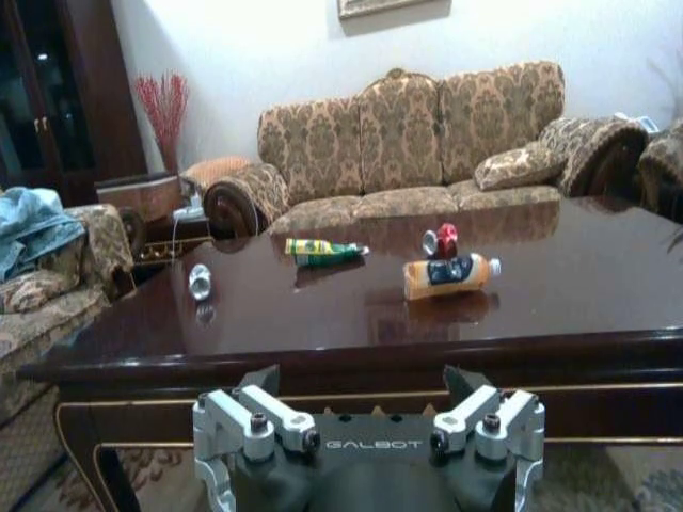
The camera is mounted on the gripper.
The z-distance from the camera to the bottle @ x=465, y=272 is 773mm.
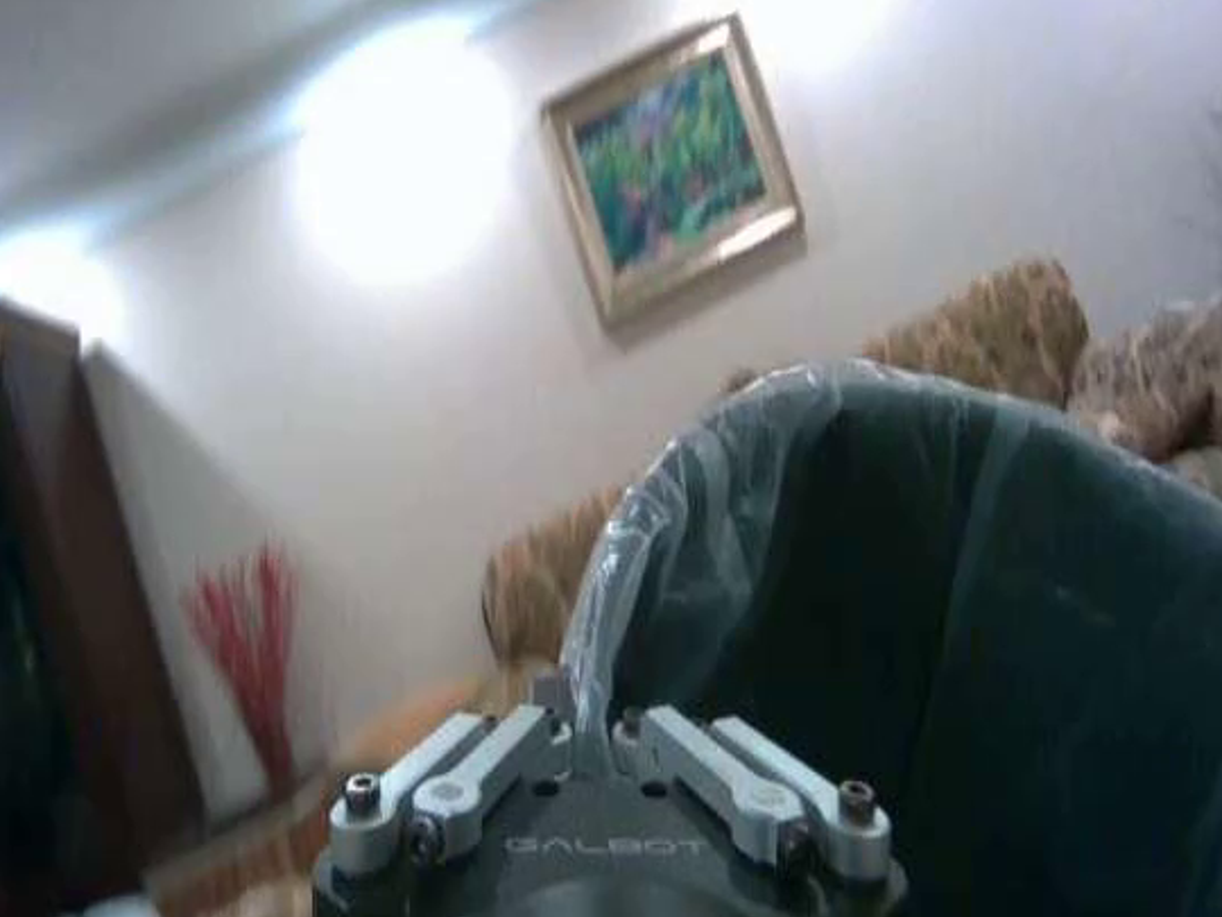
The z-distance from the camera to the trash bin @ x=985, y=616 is 285mm.
